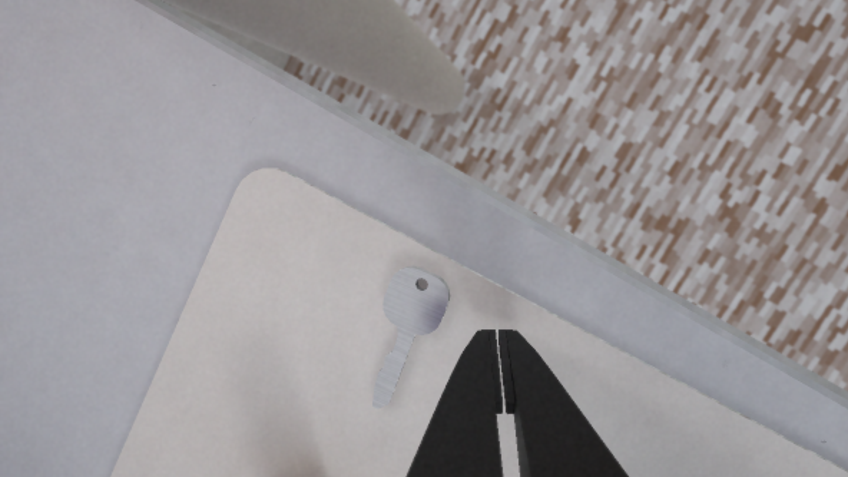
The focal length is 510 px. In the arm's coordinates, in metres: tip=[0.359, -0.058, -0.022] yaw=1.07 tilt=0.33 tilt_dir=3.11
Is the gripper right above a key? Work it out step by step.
Key: at (410, 321)
Going straight down, the gripper lands at: (498, 330)
Offset right in the image ≈ -0.027 m
Offset up in the image ≈ 0.002 m
Image right, in the arm's axes = (cos(yaw), sin(yaw)) = (cos(1.07), sin(1.07)) = (0.480, 0.877)
Image up, in the arm's axes = (-sin(yaw), cos(yaw)) = (-0.877, 0.480)
Move = offset right × image right + offset up × image up = -0.027 × (0.480, 0.877) + 0.002 × (-0.877, 0.480) = (-0.015, -0.023) m
New position = tip + move = (0.359, -0.058) + (-0.015, -0.023) = (0.344, -0.081) m
Length of the move = √((-0.015)² + (-0.023)²) = 0.027 m
Lined up (within 0.02 m)? 0.027 ≥ 0.02, so no
